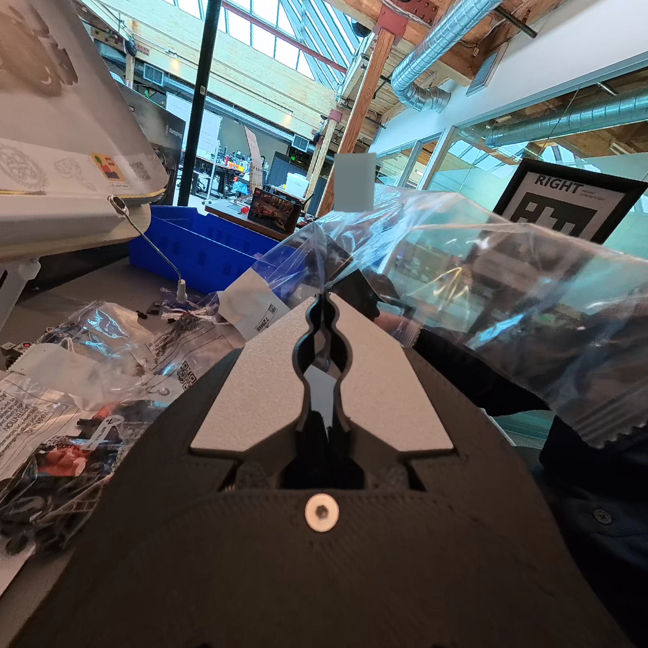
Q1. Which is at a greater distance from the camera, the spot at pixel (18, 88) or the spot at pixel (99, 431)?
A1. spot at pixel (99, 431)

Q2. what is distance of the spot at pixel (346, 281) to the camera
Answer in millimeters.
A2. 201

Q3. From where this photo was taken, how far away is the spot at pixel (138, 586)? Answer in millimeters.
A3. 41

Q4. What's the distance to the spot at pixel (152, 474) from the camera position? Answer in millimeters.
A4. 59

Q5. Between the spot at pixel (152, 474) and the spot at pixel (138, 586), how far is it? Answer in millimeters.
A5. 21

